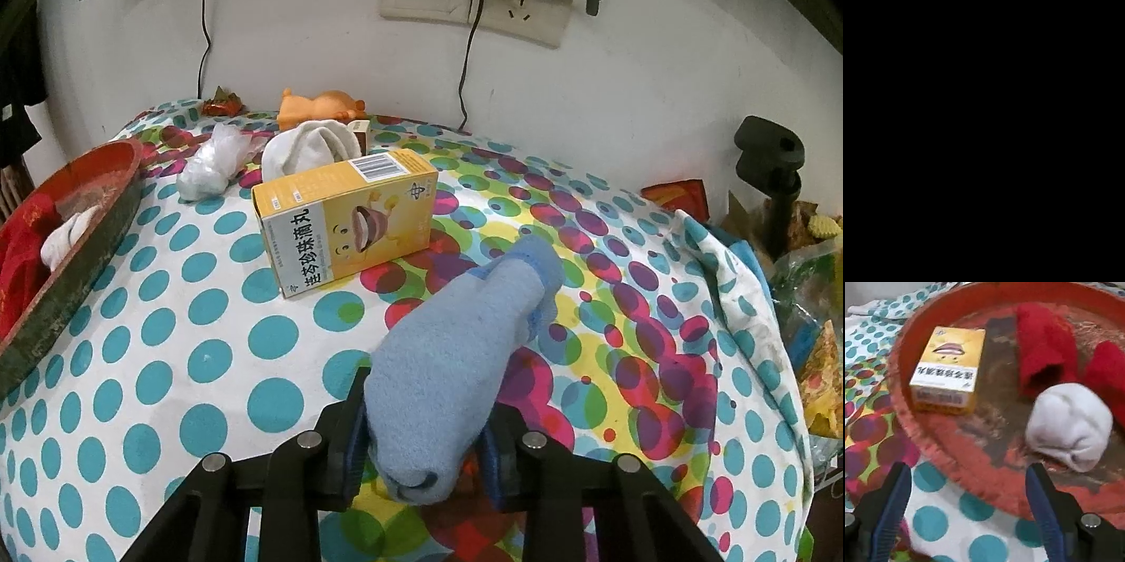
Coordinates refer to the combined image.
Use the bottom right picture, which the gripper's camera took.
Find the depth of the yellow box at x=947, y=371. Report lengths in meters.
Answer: 0.215 m.
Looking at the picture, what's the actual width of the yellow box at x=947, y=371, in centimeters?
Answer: 5.1 cm.
